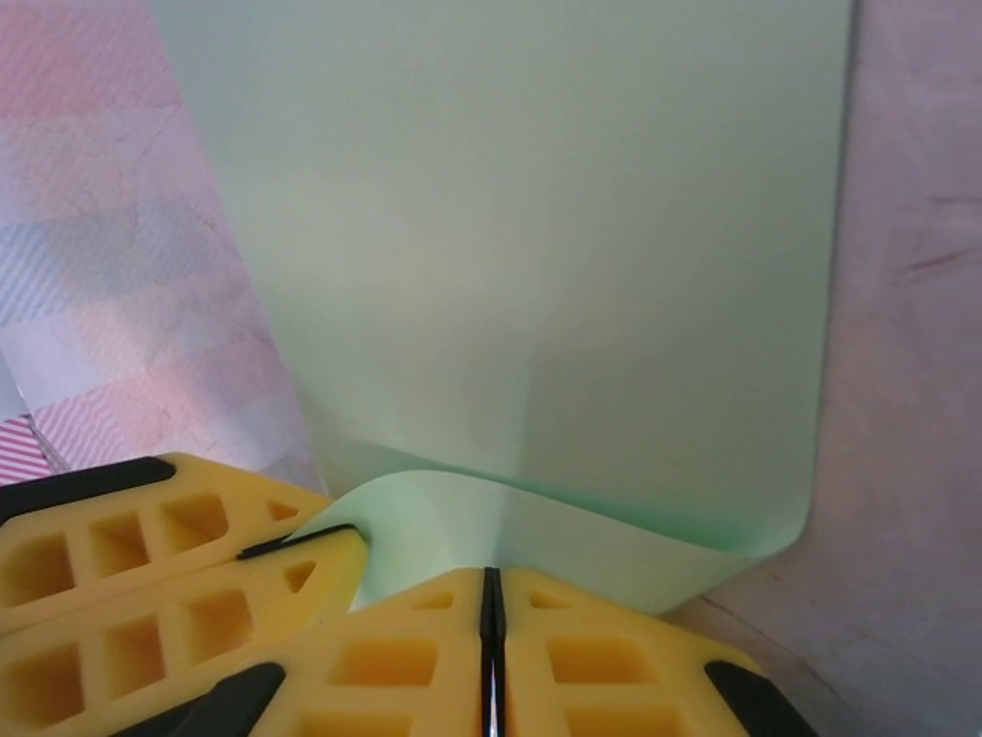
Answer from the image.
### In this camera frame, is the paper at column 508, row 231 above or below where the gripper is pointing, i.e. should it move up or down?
Up.

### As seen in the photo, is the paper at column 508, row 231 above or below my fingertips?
Above.

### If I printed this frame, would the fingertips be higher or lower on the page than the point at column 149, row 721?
Higher.

